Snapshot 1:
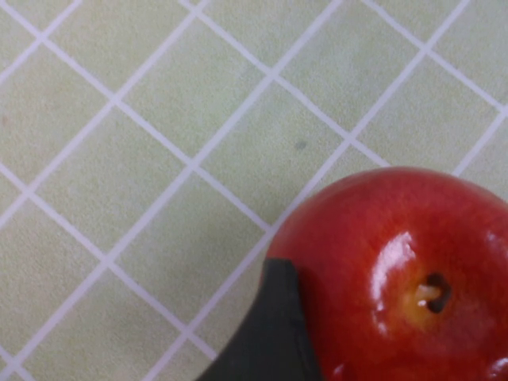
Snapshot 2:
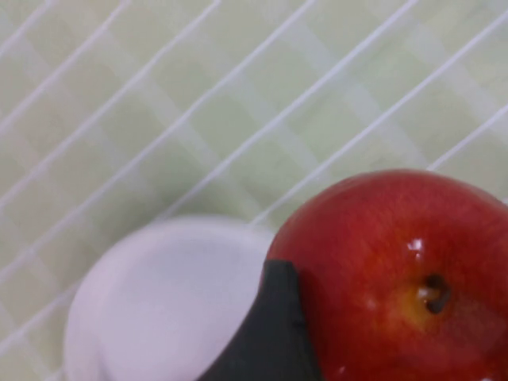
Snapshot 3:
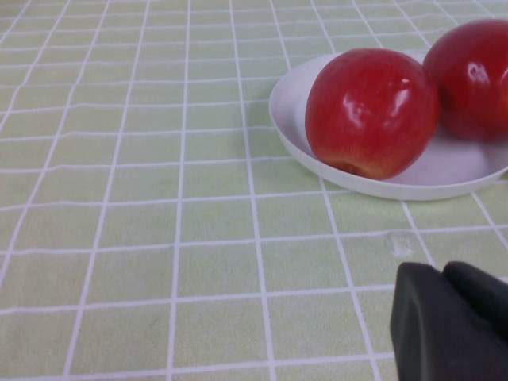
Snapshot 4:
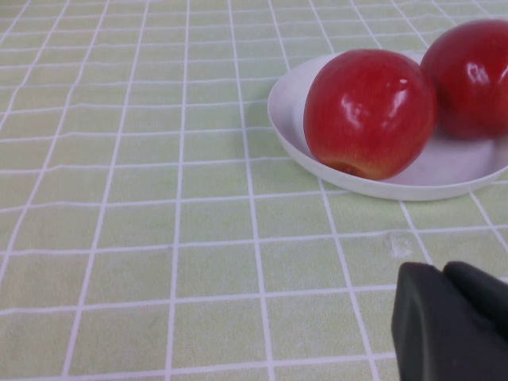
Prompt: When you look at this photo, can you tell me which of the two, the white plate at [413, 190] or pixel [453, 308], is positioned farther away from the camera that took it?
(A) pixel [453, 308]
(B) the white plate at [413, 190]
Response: B

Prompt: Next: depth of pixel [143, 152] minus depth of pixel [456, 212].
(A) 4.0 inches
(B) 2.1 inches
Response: B

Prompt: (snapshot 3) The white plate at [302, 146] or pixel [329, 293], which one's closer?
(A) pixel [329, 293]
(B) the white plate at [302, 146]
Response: A

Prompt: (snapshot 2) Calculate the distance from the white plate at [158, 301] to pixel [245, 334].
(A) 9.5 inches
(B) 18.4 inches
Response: A

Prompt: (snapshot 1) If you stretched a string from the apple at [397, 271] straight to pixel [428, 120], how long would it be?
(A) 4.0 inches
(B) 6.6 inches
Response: A

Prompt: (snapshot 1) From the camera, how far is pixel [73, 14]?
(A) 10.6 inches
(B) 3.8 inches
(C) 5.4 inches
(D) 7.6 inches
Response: D

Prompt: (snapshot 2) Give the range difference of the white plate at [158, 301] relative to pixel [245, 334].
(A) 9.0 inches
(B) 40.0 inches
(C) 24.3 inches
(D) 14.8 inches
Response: A

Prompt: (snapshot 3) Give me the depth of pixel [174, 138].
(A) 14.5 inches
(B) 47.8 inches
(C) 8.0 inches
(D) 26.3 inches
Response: A

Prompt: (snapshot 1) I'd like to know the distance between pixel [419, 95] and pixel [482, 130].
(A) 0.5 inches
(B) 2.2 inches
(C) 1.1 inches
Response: C

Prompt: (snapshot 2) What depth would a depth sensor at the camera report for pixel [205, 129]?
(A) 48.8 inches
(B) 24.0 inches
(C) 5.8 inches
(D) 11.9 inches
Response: D

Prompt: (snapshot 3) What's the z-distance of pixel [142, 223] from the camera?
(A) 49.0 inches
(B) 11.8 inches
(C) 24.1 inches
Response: B

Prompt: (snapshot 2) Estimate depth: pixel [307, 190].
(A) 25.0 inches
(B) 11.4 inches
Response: B

